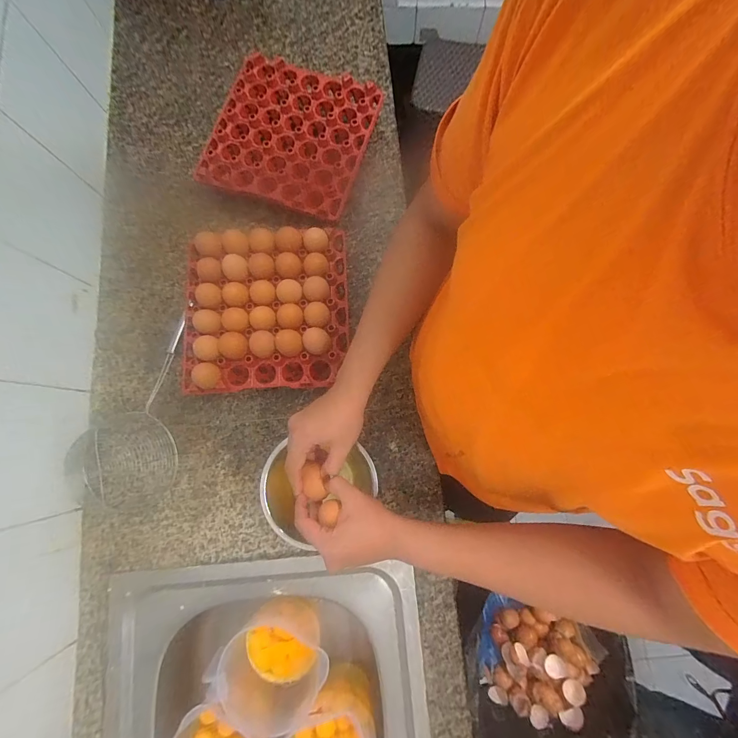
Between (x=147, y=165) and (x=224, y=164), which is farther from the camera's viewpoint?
(x=147, y=165)

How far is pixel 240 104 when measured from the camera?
25.62 inches

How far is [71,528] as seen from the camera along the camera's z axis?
0.555 metres

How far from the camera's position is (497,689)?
80.0cm

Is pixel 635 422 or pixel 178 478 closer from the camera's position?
pixel 635 422

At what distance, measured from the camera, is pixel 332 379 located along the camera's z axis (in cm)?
56.7

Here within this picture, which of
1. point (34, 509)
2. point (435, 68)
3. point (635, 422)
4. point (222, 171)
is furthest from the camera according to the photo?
point (435, 68)

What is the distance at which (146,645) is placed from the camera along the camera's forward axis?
552 mm

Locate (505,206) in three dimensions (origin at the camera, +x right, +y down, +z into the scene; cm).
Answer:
(9.0, -10.7, 22.4)

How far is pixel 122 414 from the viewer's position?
0.595 metres

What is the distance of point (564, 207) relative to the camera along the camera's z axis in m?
0.187

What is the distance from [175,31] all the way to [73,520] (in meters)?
1.066

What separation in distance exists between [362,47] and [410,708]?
1.272m

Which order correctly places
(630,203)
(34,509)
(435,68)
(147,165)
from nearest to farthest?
(630,203), (34,509), (147,165), (435,68)

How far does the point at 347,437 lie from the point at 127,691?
0.566 metres

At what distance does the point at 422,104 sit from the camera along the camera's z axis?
1009 mm

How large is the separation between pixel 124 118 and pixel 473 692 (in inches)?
54.81

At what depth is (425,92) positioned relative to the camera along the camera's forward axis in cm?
102.2

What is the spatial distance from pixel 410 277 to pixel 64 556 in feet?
2.273

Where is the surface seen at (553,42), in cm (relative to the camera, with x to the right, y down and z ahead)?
(10.1, -17.9, 18.5)

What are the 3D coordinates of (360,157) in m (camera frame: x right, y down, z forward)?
(-0.017, -0.402, 0.646)

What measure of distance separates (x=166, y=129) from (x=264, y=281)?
1.524ft

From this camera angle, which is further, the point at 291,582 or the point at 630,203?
the point at 291,582
